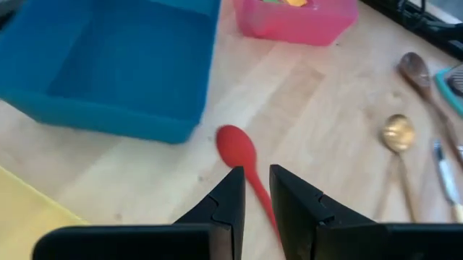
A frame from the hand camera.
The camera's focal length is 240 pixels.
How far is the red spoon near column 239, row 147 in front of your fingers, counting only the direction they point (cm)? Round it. 15 centimeters
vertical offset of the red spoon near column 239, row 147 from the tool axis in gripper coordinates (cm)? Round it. 5 centimeters down
